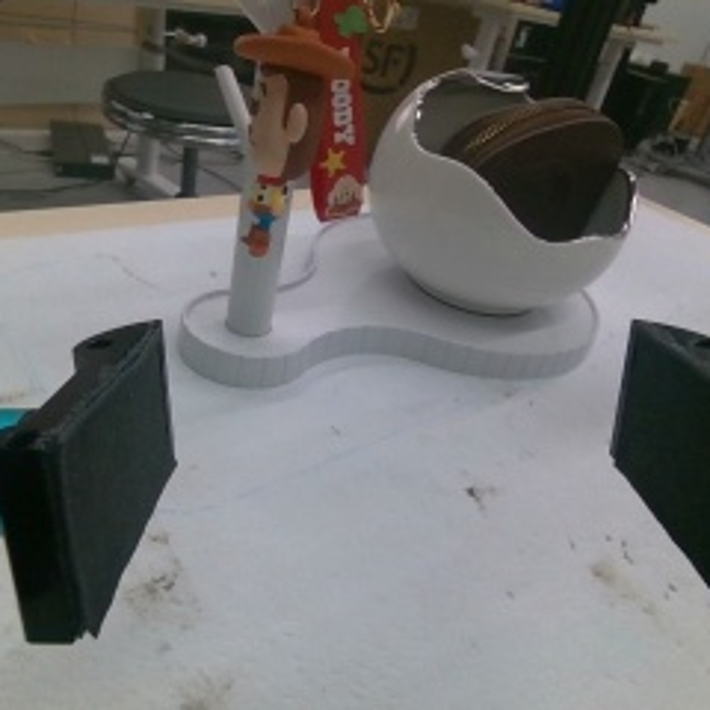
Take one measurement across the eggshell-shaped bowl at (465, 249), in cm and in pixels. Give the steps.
Actual size ≈ 12.8 cm
Edge pixels: (390, 116), (587, 282)
Size in pixels = sqrt((587 - 390)^2 + (282 - 116)^2) = 258 px
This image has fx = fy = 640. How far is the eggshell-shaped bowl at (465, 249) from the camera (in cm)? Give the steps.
Depth = focal length * actual size / size in pixels = 640 * 12.8 / 258 = 31.8 cm
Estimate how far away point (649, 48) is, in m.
3.591
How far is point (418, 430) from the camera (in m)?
0.266
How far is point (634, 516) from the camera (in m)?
0.250
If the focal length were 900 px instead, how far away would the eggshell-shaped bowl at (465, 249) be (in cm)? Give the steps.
Depth = focal length * actual size / size in pixels = 900 * 12.8 / 258 = 44.7 cm
